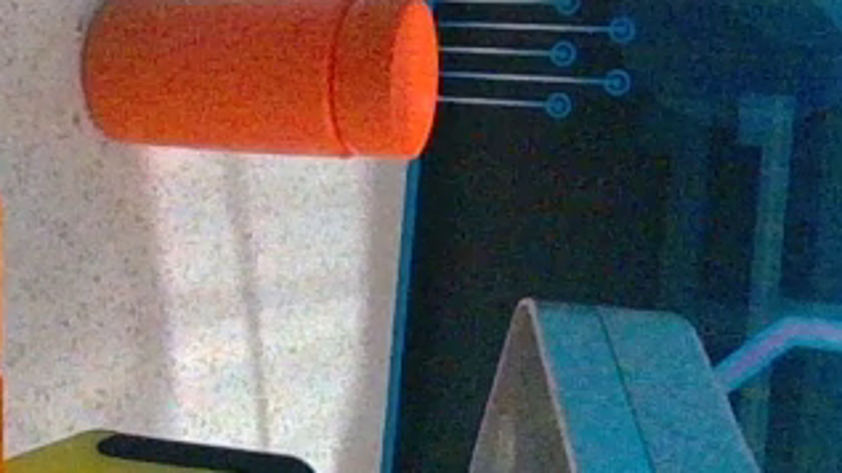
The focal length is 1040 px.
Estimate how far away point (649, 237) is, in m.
0.705
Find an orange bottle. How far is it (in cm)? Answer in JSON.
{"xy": [330, 75], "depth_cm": 31.2}
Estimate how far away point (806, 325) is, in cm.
66.8
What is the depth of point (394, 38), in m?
0.307
